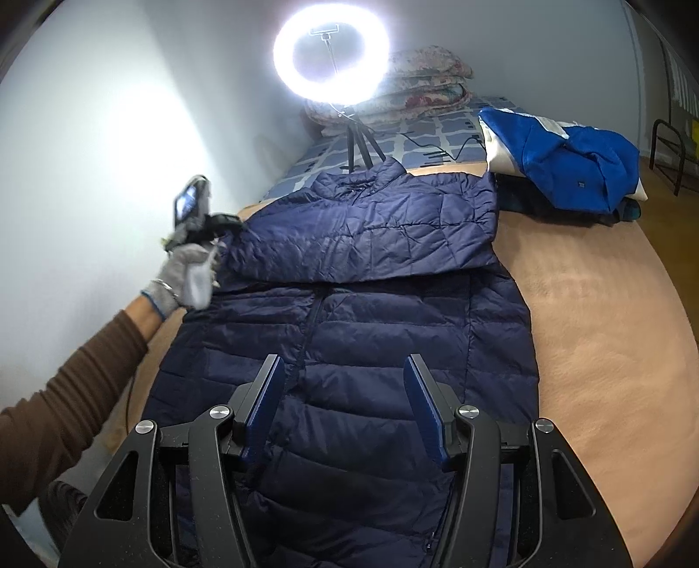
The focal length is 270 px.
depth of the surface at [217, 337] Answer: 423 mm.
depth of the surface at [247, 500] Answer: 204 mm.
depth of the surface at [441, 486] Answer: 183 mm.
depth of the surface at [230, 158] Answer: 814 mm.
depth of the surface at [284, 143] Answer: 1109 mm.
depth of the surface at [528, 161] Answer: 304 mm.
